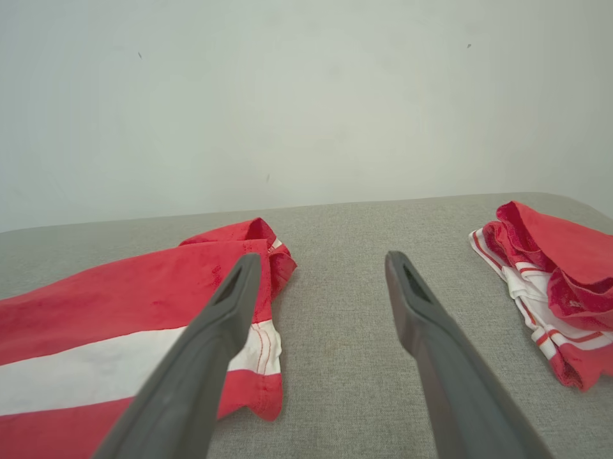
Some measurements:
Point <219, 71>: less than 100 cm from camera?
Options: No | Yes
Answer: Yes
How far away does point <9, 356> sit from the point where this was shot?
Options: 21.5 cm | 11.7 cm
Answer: 21.5 cm
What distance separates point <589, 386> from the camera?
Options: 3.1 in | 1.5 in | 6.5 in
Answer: 6.5 in
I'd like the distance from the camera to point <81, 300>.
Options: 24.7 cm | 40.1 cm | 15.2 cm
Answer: 24.7 cm
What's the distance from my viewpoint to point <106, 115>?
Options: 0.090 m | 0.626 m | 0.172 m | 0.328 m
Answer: 0.626 m
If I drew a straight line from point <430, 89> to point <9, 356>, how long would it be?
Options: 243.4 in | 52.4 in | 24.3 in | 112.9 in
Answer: 24.3 in
